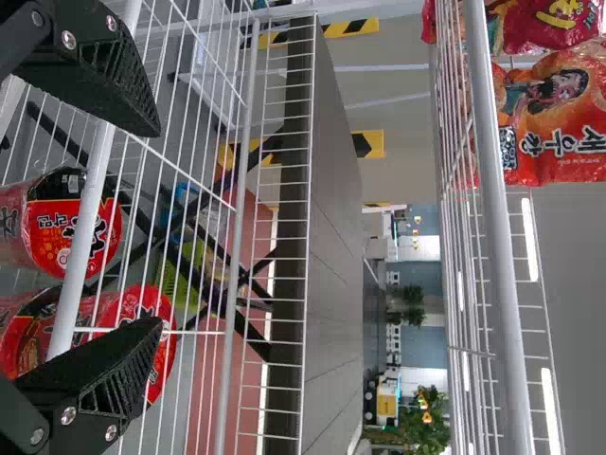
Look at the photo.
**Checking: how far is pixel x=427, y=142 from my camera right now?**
154 centimetres

